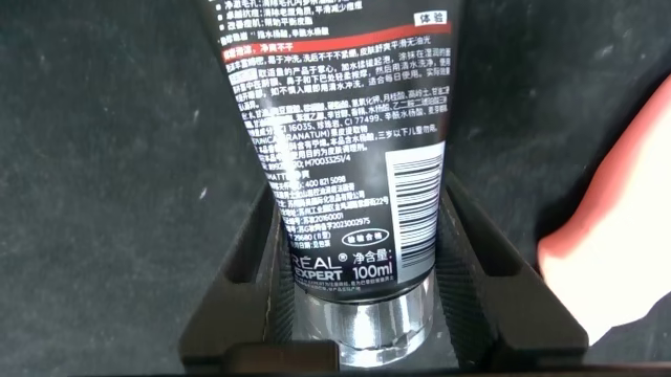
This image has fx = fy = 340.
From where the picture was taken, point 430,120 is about 7.8 cm away.
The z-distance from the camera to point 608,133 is 11.8 cm.
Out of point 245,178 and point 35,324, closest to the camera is point 245,178.
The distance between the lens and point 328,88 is 7.2 cm.
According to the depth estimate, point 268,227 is 9.1 cm from the camera.
